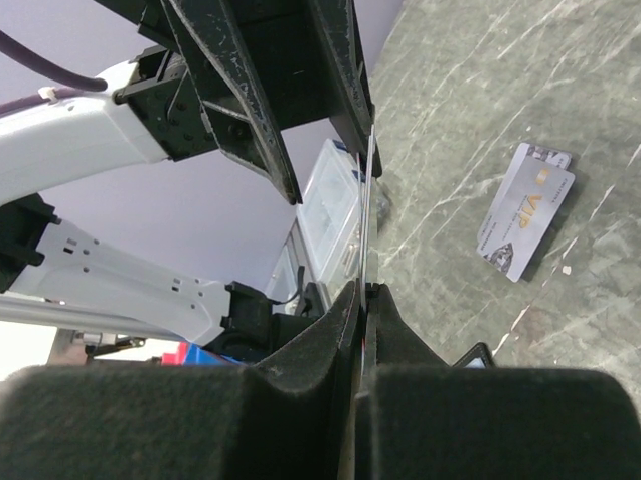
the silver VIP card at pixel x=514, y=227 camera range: 33 centimetres.
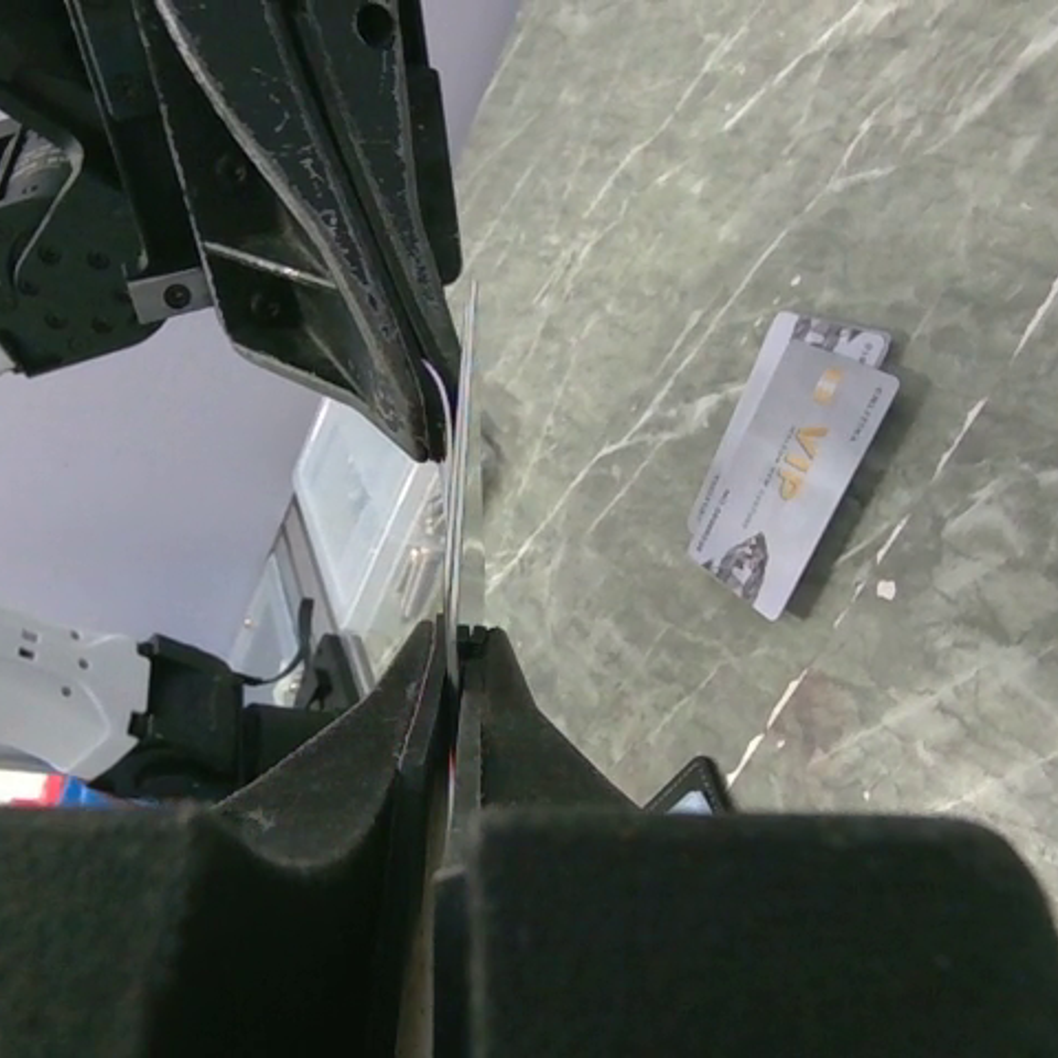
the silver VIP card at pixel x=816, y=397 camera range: 32 centimetres.
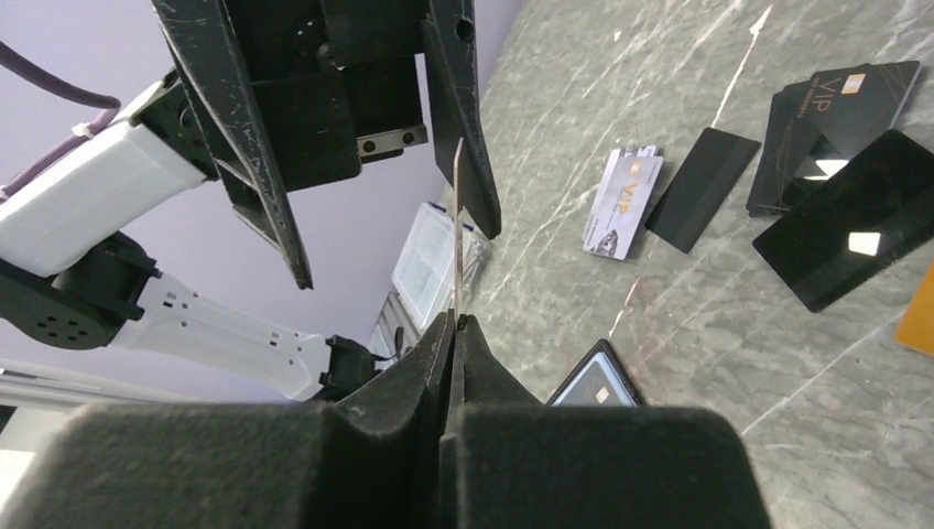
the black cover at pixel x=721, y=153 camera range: 33 centimetres.
